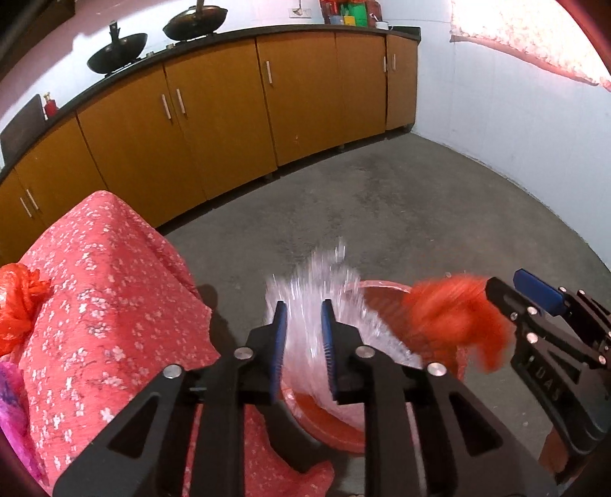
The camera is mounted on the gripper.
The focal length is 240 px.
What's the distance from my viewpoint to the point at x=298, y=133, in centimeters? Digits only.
105.1
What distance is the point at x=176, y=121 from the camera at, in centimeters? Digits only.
70.0
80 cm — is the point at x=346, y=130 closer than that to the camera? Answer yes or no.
no
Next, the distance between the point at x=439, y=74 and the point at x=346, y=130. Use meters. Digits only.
0.825
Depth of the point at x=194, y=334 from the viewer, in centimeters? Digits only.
35.8
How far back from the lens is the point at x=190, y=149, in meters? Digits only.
0.808
